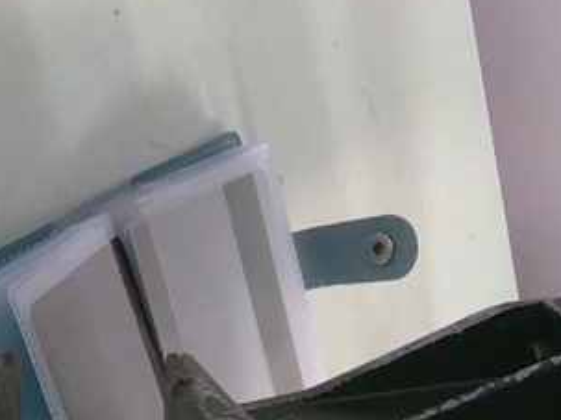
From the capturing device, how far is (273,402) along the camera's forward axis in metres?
0.17

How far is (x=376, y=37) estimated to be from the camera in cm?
40.3

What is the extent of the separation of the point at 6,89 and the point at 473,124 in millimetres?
398

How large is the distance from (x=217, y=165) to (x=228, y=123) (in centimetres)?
4.7

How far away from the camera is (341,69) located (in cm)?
36.0

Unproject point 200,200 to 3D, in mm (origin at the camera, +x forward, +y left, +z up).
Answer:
(213, 22, 2)

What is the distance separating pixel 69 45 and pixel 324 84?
0.16m

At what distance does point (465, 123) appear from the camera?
0.53 meters

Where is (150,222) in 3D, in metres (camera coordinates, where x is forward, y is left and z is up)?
(0.197, 0.033, -0.003)

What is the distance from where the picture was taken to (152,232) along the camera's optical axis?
0.647 ft

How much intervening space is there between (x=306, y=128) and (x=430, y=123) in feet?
0.51

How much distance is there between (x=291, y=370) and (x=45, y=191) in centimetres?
9.3

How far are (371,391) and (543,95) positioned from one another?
489 mm

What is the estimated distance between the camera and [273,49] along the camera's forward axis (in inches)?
12.01

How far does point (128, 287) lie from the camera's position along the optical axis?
0.19 metres

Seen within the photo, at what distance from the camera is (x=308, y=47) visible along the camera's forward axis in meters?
0.33

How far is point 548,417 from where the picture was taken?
15.4 centimetres

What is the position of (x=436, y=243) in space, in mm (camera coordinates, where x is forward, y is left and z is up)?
(449, -78, -19)
